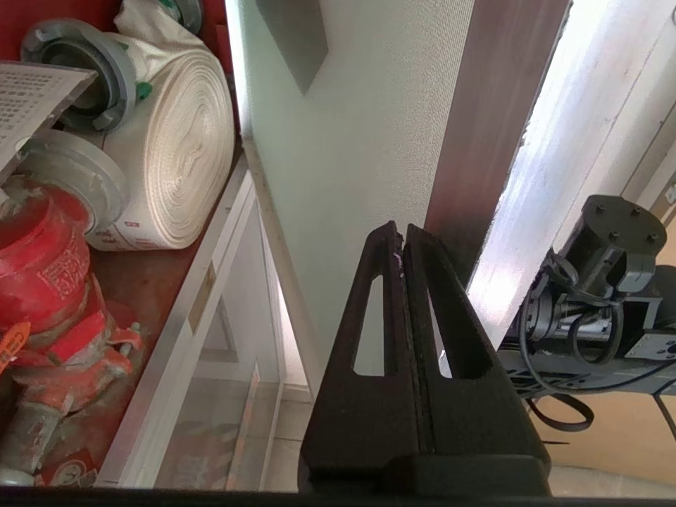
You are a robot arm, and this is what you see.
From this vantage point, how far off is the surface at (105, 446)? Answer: About 420 millimetres
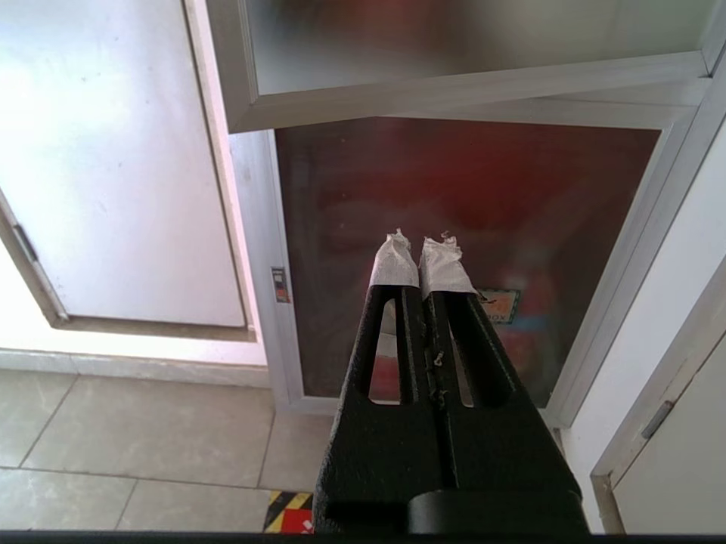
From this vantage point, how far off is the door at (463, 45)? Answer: About 475 millimetres
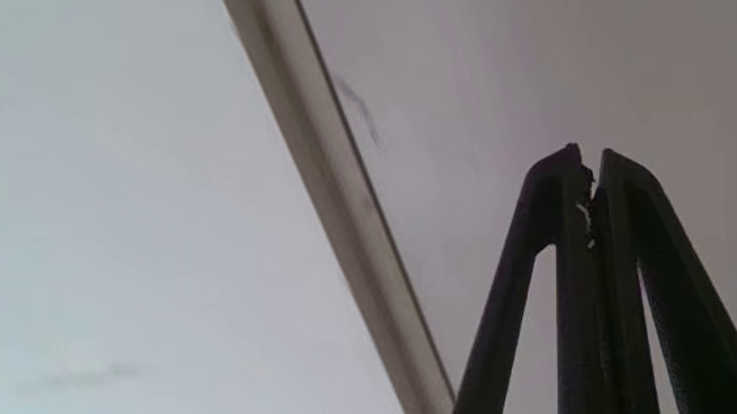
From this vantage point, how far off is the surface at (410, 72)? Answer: About 564 millimetres
